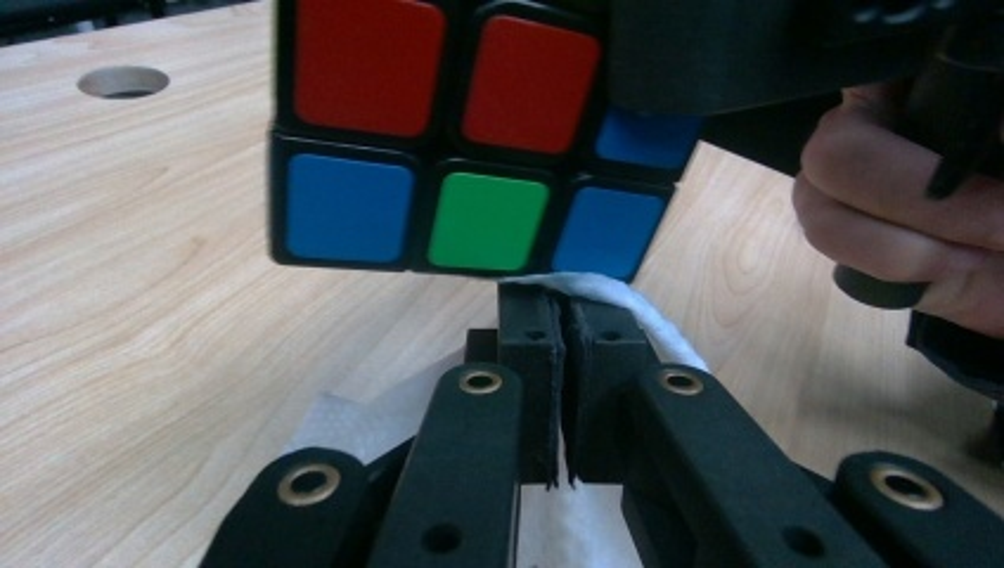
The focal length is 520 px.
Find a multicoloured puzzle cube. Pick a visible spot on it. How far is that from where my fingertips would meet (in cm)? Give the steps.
Where the fingertips would meet: at (546, 318), depth ≈ 11.4 cm
Multicoloured puzzle cube: at (465, 164), depth ≈ 5.7 cm
Forward = object depth − fingertip depth = 5.7 − 11.4 = -5.7 cm
Right of the fingertips ≈ -1.4 cm
Down from the fingertips ≈ -2.1 cm
Total distance = √(forward² + right² + down²) = √((-5.7)² + (-1.4)² + (-2.1)²) = 6.2 cm
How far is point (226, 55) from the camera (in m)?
0.380
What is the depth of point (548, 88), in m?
0.054
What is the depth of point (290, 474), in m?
0.066
